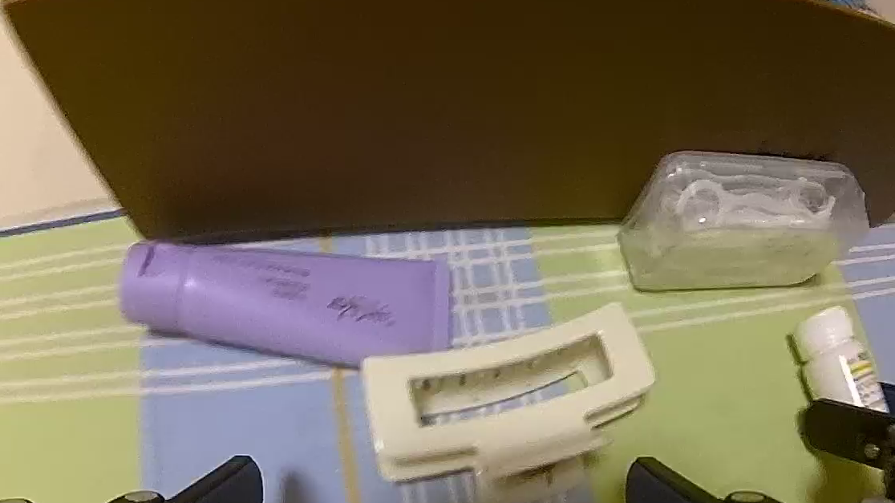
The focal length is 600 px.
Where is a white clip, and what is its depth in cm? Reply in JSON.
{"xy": [520, 452], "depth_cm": 16.3}
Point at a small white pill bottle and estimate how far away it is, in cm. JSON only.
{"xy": [836, 361], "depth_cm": 18.5}
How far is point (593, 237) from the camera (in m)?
0.224
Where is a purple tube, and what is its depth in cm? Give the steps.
Pixel: (342, 310)
Opposite edges: (282, 354), (288, 251)
Span in the image = sqrt((288 - 282)^2 + (354 - 251)^2) = 103 px
True span: about 3.4 cm
Depth = focal length * true span / span in the image = 600 * 3.4 / 103 = 19.8 cm
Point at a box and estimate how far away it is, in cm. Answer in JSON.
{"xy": [240, 89], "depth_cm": 13.9}
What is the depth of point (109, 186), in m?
0.168
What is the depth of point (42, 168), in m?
0.217
